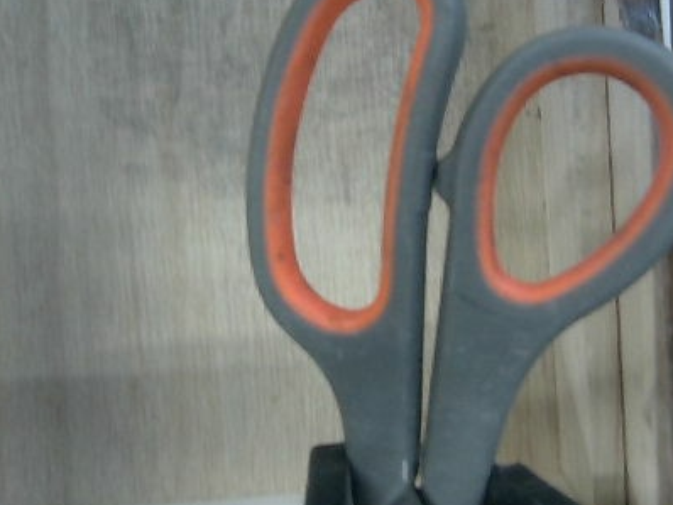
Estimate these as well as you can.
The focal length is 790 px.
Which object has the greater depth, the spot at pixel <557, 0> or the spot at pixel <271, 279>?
the spot at pixel <557, 0>
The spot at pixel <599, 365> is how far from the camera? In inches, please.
9 inches
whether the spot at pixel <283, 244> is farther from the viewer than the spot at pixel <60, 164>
no
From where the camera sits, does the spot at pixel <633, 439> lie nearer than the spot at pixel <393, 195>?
no
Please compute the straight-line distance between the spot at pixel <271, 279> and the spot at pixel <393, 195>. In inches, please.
1 inch
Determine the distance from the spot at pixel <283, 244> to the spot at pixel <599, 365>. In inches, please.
5 inches
